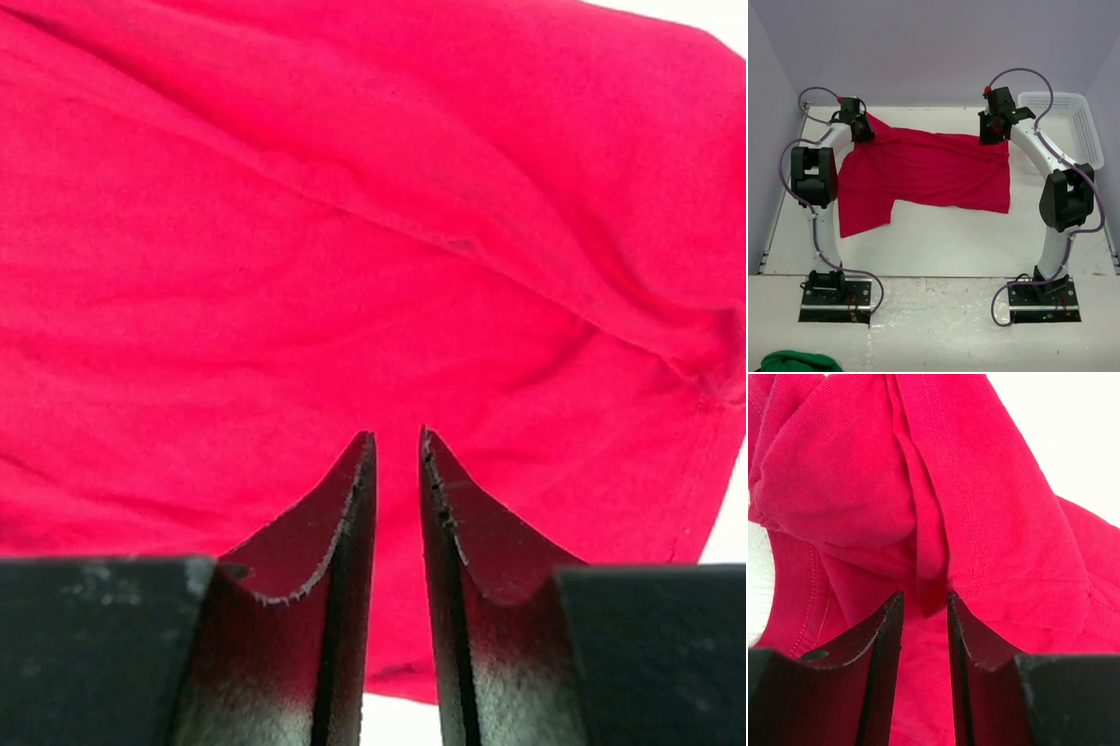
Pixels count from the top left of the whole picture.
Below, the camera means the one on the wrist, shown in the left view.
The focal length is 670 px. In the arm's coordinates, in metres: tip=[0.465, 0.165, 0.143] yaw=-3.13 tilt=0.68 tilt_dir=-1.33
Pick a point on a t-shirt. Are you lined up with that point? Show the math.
T-shirt: at (274, 224)
Where the gripper would land if lowered straight down: (456, 329)
Offset right in the image ~ -0.076 m
Offset up in the image ~ 0.041 m
Image right, in the arm's axes = (cos(yaw), sin(yaw)) = (cos(-3.13), sin(-3.13)) = (-1.000, -0.012)
Image up, in the arm's axes = (-sin(yaw), cos(yaw)) = (0.012, -1.000)
Move = offset right * image right + offset up * image up = -0.076 * (-1.000, -0.012) + 0.041 * (0.012, -1.000) = (0.076, -0.040) m
Goal = tip + move = (0.465, 0.165) + (0.076, -0.040) = (0.541, 0.125) m
Distance to move = sqrt(0.076**2 + (-0.040)**2) = 0.086 m
Lined up (within 0.02 m)? 0.086 >= 0.02, so no
